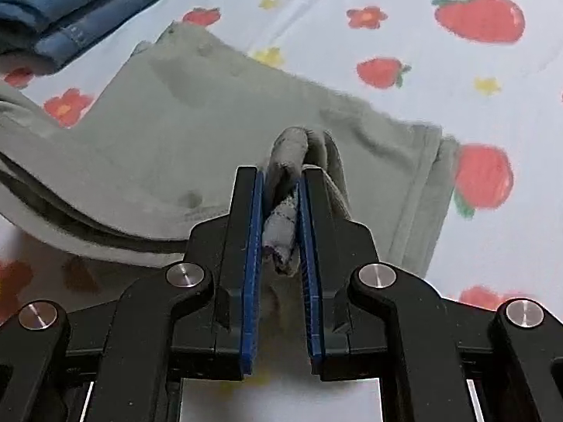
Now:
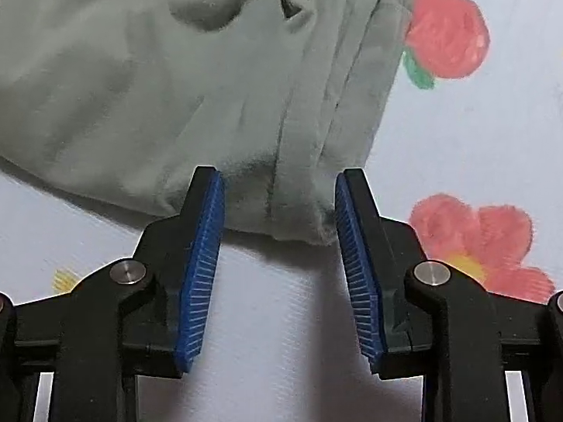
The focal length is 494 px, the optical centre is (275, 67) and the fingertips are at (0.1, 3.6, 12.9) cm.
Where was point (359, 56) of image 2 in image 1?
[423, 196]
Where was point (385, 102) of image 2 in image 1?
[440, 229]
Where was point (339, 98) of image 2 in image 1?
[411, 223]
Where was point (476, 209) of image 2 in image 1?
[501, 297]
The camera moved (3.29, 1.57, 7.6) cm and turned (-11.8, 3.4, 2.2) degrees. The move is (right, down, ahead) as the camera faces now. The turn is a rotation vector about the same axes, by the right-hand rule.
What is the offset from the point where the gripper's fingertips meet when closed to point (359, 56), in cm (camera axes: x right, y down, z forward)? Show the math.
Match in image 1: (423, 196)
Lens distortion: too large to triangulate
Depth by eye ~ 16.7 cm
Right of the camera = (x - centre x) * depth / focal length = (359 - 275) * 16.7 / 494 = 2.8 cm
Down from the camera = (y - centre y) * depth / focal length = (56 - 67) * 16.7 / 494 = -0.4 cm
Offset = (right, down, depth) - fingertips = (2.8, -0.4, 16.7) - (0.1, 3.6, 12.9) = (2.7, -4.0, 3.8) cm
Between the fingers? no
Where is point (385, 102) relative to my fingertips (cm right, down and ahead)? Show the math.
Match in image 1: (440, 229)
Lens distortion: too large to triangulate
Depth by eye ~ 16.0 cm
Right of the camera = (x - centre x) * depth / focal length = (385 - 275) * 16.0 / 494 = 3.6 cm
Down from the camera = (y - centre y) * depth / focal length = (102 - 67) * 16.0 / 494 = 1.1 cm
Offset = (right, down, depth) - fingertips = (3.6, 1.1, 16.0) - (0.1, 3.6, 12.9) = (3.5, -2.5, 3.1) cm
Between the fingers? no
